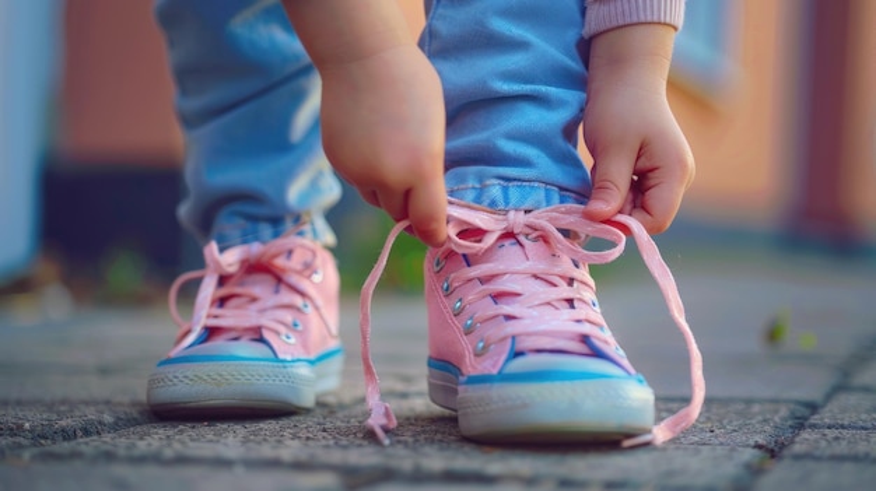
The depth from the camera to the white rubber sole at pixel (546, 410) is 59.7 cm.
